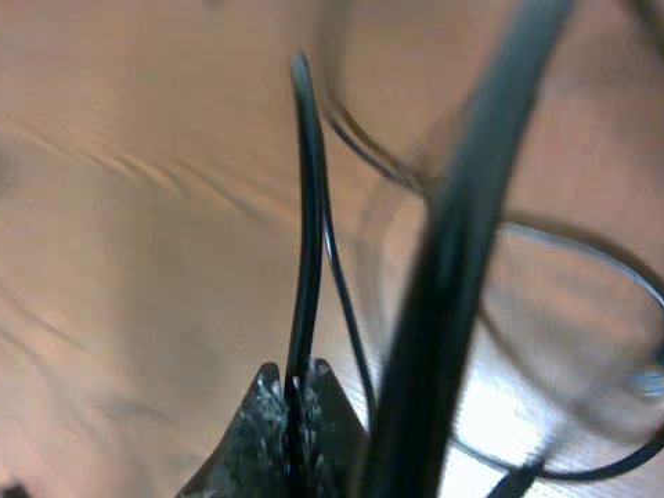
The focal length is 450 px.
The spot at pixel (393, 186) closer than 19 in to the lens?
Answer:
yes
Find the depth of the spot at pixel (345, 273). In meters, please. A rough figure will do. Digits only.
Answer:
0.29
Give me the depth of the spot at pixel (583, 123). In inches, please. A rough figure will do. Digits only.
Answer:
9
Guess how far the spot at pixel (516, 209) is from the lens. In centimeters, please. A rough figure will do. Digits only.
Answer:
24
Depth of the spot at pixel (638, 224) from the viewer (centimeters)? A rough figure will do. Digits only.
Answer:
22
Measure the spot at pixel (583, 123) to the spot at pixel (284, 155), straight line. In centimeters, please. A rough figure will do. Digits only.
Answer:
18
